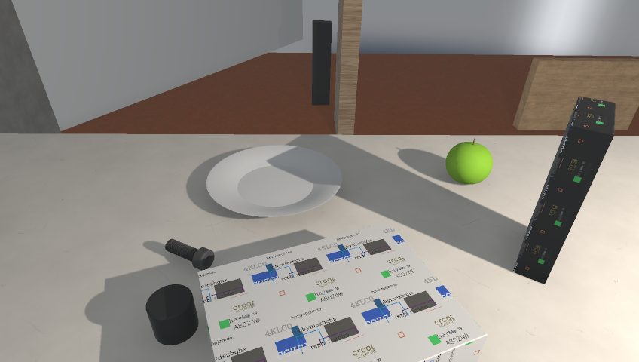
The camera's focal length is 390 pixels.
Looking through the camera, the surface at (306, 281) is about 35.9 cm away.
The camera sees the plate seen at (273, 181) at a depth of 60.7 cm.
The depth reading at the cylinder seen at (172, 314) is 35.1 cm.
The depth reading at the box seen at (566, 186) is 38.1 cm.
